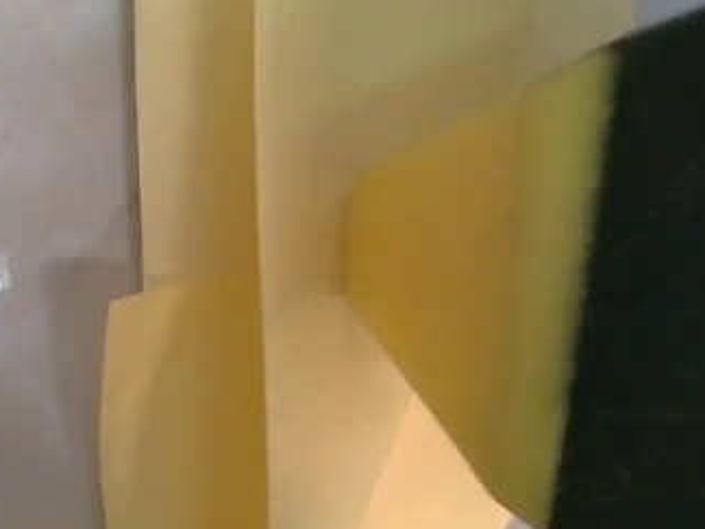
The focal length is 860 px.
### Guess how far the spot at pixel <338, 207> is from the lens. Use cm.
Approx. 11.5 centimetres

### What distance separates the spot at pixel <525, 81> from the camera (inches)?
Approx. 5.5 inches

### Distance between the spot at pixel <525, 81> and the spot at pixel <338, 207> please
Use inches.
Approx. 1.7 inches

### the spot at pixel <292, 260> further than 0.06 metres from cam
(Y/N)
Y

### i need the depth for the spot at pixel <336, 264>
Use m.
Approx. 0.113 metres

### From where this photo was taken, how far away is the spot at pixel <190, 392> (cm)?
Approx. 10.0 centimetres

